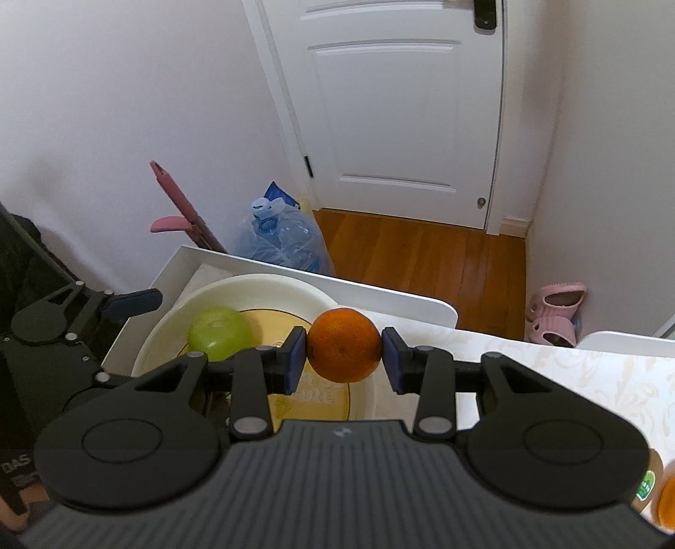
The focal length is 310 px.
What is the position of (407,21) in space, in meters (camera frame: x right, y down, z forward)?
(0.196, -0.700, 0.716)

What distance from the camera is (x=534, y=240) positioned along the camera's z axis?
3.366 feet

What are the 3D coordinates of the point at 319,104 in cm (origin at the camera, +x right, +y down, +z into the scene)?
(-8.0, -57.0, 105.9)

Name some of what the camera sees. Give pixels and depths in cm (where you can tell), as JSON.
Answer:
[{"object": "pink dustpan handle", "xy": [182, 207], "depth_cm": 42.7}, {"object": "water jug", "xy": [282, 236]}, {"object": "white door", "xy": [404, 105], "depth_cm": 95.2}, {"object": "bowl", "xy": [270, 283], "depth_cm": 25.5}, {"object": "white table", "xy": [527, 362]}]

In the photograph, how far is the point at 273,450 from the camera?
4.9cm

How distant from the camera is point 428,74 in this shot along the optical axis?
83.0cm

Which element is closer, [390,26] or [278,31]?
[390,26]

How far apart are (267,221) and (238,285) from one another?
2.028ft

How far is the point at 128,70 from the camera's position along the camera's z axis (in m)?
0.53

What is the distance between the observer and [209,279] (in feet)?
0.98

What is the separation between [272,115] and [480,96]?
2.484ft

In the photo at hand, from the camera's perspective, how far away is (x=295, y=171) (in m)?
1.34

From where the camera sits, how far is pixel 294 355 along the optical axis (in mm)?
110

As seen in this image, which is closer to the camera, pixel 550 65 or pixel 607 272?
pixel 607 272

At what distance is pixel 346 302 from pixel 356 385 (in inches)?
2.75

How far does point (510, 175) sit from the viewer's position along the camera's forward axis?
993 mm

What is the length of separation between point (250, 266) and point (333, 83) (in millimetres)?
935

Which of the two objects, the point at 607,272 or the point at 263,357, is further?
the point at 607,272
